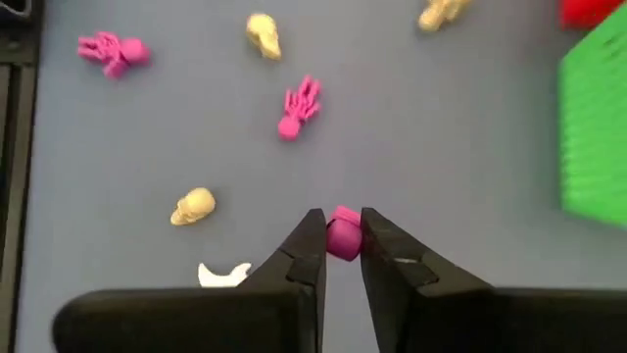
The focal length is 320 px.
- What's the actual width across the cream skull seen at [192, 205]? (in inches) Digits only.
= 0.6
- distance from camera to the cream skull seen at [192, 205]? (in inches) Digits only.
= 6.2
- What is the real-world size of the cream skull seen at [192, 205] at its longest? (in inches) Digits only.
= 1.0
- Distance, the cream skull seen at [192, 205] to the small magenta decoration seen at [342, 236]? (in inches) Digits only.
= 3.7
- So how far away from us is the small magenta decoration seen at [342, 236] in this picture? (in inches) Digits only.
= 3.7
